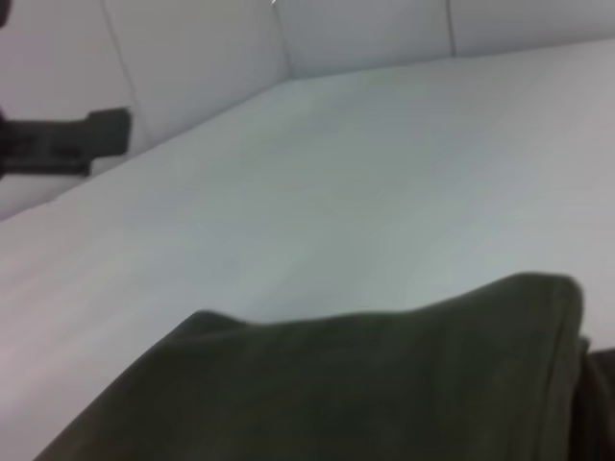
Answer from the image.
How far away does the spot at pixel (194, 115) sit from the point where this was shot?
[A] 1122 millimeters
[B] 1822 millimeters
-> A
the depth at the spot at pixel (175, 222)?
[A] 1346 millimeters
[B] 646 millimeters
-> B
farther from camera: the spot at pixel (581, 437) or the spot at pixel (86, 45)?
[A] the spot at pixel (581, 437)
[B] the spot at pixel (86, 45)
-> B
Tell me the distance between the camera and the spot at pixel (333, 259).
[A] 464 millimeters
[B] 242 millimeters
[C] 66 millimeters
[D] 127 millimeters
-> A
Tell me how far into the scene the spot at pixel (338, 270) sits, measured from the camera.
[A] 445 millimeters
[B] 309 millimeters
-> A
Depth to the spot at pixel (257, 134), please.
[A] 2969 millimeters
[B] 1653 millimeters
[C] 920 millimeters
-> C
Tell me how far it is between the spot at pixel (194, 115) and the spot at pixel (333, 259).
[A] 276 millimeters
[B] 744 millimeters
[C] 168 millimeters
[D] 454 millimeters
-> B
